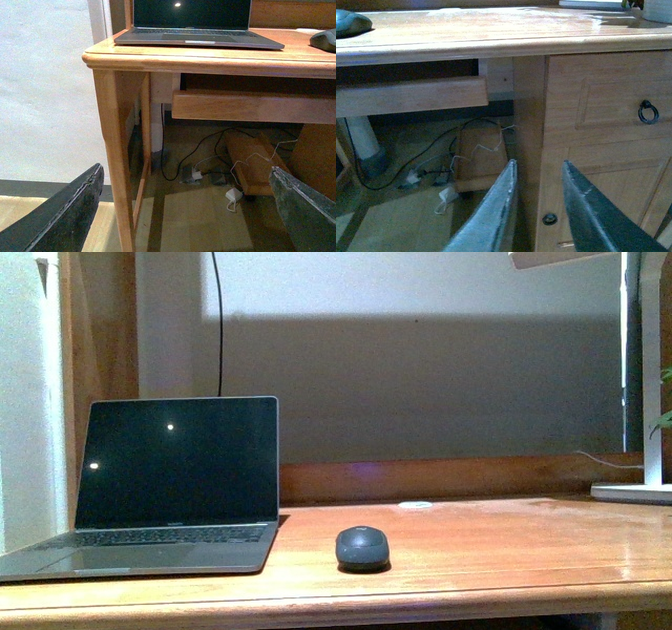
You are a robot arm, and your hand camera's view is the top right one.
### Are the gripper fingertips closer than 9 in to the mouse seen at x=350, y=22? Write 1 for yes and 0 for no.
0

